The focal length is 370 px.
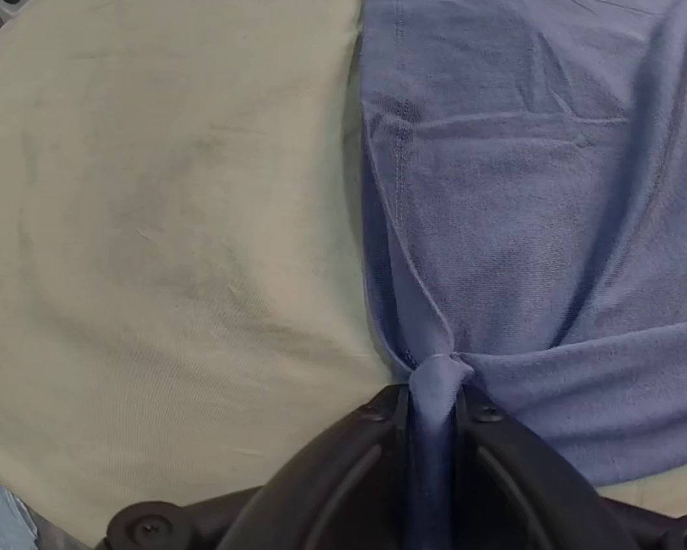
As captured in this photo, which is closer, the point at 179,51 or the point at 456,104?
the point at 456,104

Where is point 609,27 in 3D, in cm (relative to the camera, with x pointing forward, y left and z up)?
(14.6, -15.3, 15.1)

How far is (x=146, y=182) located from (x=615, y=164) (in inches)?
8.25

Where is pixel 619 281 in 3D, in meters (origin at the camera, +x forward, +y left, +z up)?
(0.111, -0.101, -0.005)

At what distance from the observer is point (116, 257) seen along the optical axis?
0.14 m

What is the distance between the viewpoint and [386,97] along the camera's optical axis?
0.485ft

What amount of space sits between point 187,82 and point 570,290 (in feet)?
0.69

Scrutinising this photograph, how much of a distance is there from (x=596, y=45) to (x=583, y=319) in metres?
0.16

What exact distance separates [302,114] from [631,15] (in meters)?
0.23

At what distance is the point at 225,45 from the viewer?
18.0cm

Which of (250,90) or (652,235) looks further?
(250,90)

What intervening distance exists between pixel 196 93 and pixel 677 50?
0.28 meters

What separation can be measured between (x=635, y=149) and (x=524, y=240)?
7.6 cm

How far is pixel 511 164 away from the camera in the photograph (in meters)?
0.13

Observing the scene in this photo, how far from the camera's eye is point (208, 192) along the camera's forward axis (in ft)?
0.49

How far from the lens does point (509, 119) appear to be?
5.38 inches

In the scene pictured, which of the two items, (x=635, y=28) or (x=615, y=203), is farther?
(x=635, y=28)

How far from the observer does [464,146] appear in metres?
0.14

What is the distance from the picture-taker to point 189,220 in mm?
148

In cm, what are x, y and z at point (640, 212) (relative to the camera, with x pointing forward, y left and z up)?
(11.3, -11.9, 2.4)

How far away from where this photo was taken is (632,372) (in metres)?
0.10
